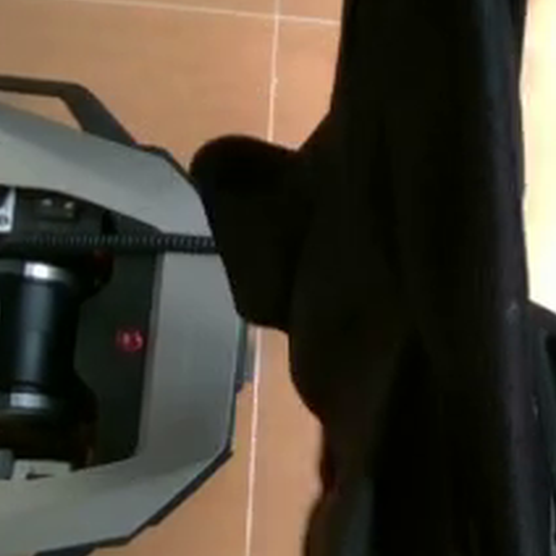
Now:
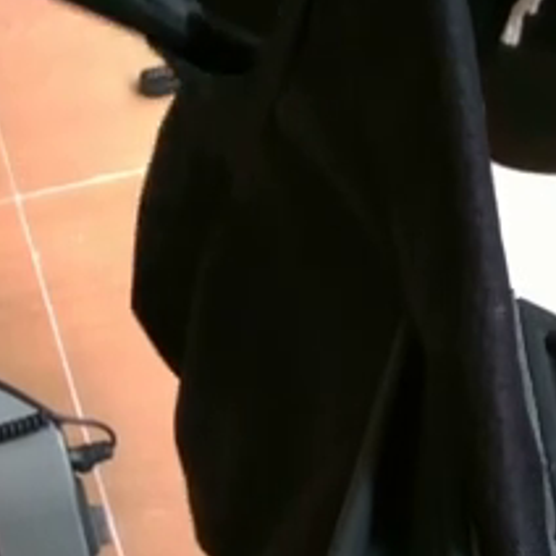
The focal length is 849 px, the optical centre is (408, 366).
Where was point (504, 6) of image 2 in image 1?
out of view
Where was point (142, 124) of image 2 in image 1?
out of view
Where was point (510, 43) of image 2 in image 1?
out of view
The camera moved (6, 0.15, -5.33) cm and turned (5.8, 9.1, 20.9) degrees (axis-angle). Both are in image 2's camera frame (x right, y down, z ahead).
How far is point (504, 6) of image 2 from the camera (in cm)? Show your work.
Match in image 1: out of view, so can't triangulate
Estimated depth: about 56.1 cm
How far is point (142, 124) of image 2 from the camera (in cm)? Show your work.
Match in image 1: out of view, so can't triangulate
Estimated depth: about 128.7 cm
